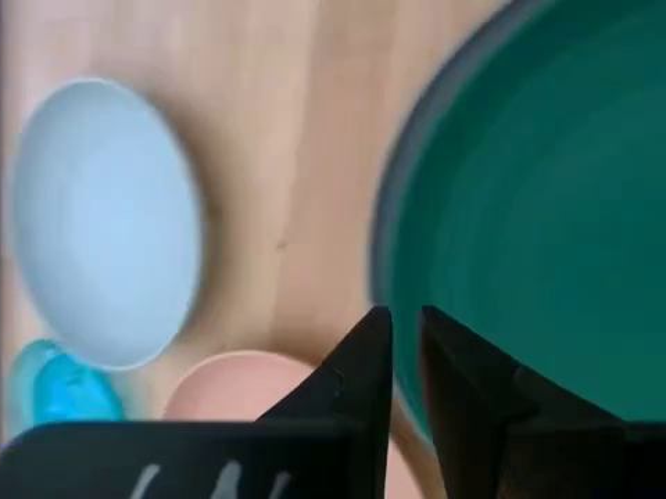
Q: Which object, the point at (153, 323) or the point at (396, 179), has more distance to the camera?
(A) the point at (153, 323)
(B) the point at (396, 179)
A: A
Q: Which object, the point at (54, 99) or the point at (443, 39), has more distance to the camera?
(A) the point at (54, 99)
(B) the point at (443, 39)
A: A
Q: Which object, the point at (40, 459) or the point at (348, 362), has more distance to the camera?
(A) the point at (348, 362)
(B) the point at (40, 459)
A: A
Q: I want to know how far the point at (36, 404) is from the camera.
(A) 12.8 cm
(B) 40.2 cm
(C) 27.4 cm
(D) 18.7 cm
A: B
